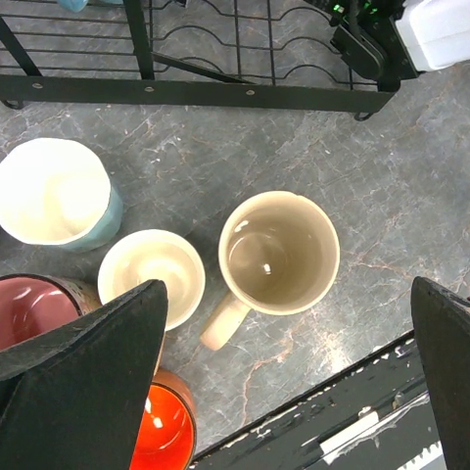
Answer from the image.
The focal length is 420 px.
[request] If you widened the canvas to add room next to the beige cup located at x=278, y=239 on the side away from the pink cup located at x=24, y=304, which edge would you extend, left or right?
[reply] right
[request] If a tool sits on the right side of the pink cup located at x=24, y=304 in the camera's view and pushes it sideways, will the pink cup located at x=24, y=304 move away from the gripper?
[reply] yes
[request] Would a rule saying the gripper must be to the right of the light blue cup located at x=48, y=191, in the camera's view, be satisfied?
[reply] yes
[request] When the wrist drifts right in the image from above the yellow handle located at x=229, y=313, is it going away from or toward the light blue cup located at x=48, y=191?
[reply] away from
